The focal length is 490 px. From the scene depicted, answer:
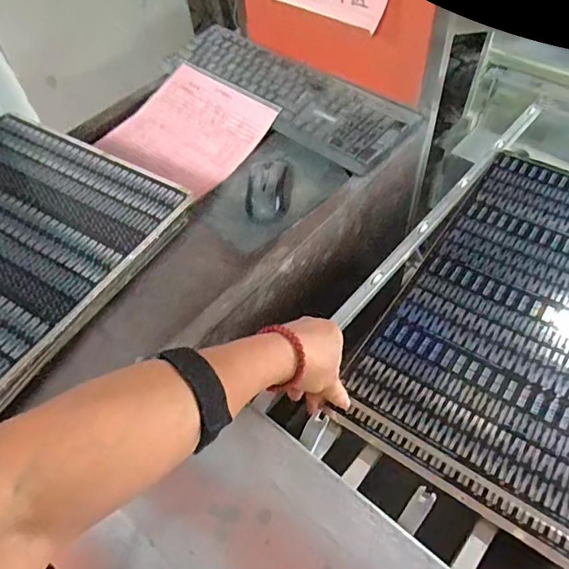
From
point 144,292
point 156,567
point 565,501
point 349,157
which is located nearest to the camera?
point 156,567

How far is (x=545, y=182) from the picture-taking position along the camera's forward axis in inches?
25.76

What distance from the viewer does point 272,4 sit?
775 mm

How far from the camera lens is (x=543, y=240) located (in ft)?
1.947

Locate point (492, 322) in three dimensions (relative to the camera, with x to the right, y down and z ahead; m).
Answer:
(0.221, 0.040, 0.526)

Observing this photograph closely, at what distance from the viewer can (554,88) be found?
775mm

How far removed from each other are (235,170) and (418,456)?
46.1 cm

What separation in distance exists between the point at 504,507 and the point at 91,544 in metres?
0.334

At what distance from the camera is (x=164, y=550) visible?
1.204ft

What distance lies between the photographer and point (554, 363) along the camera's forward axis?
1.604 ft

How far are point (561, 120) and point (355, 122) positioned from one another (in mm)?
357

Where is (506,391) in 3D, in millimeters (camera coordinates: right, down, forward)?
(213, 103, 475)

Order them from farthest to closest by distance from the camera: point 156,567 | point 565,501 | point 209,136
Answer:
point 209,136
point 565,501
point 156,567

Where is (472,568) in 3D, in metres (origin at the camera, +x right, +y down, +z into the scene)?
(0.152, 0.229, 0.398)

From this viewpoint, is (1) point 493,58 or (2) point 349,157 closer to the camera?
(2) point 349,157

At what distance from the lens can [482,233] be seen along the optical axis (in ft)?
1.981

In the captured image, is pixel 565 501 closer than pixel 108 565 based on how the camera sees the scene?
No

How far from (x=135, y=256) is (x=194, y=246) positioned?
0.321 ft

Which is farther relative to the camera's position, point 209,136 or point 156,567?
point 209,136

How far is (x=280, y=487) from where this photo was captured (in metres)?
0.386

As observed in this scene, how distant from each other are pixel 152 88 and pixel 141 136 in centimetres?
10.3

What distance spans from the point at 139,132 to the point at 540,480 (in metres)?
0.698

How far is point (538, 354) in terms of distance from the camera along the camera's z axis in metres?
0.496
